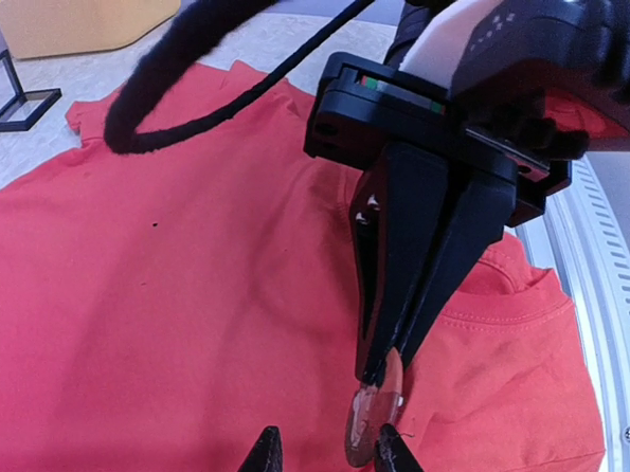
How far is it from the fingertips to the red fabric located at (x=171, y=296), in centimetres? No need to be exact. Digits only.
14

